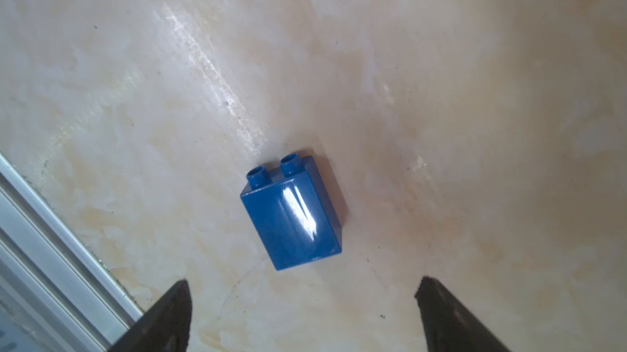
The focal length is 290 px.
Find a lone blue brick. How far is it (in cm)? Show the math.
Location: (293, 214)
Endpoints: (273, 170), (311, 261)
Size in pixels = √((311 - 273)² + (261 - 170)²) = 99 px
Real size ≈ 4.0 cm
Depth = focal length · real size / size in pixels = 290 · 4.0 / 99 = 11.7 cm
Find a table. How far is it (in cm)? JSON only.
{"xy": [466, 67], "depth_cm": 10.7}
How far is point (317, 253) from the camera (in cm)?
12.3
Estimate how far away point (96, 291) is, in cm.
17.0
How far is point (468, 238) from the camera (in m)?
0.128
